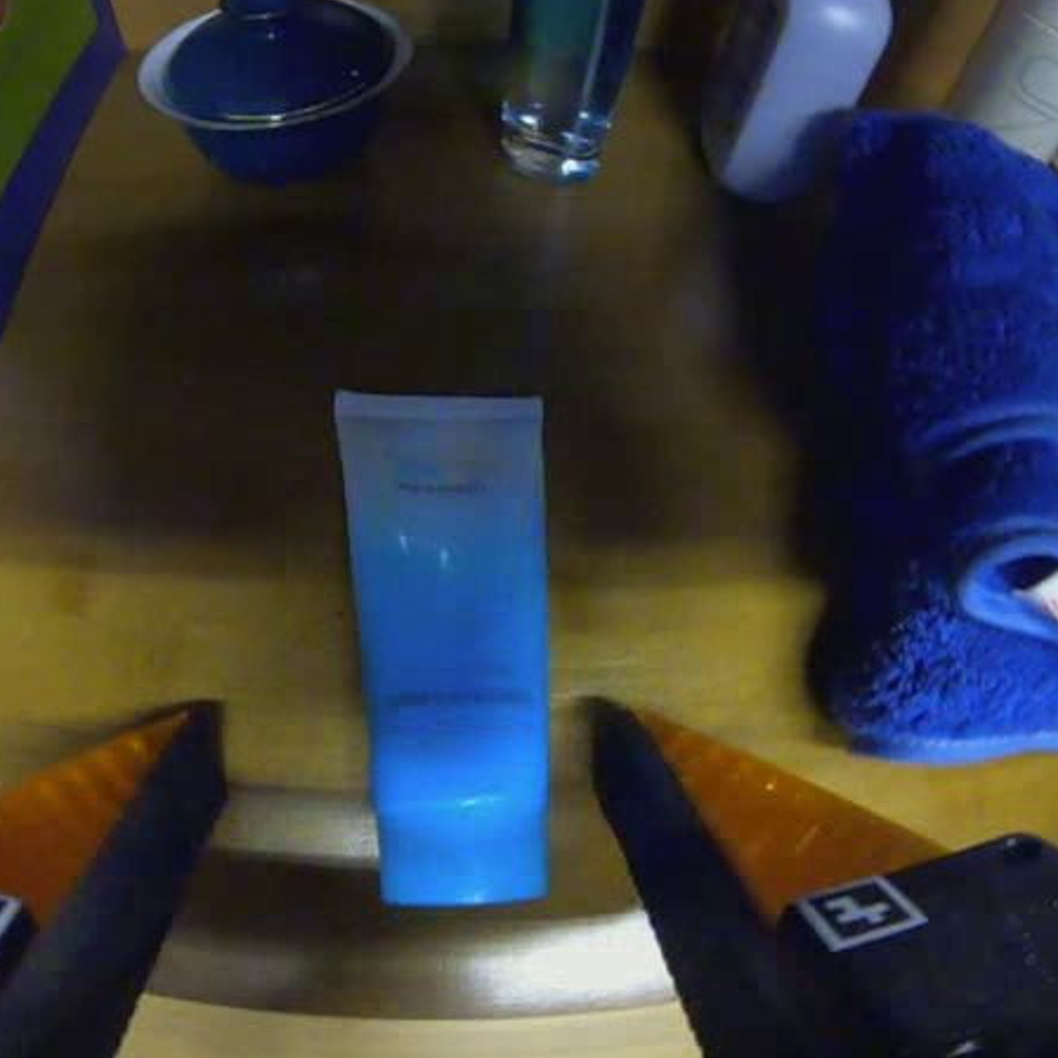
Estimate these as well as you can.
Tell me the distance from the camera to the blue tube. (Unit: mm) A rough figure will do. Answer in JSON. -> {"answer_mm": 163}
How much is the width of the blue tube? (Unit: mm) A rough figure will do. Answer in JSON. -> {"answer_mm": 35}
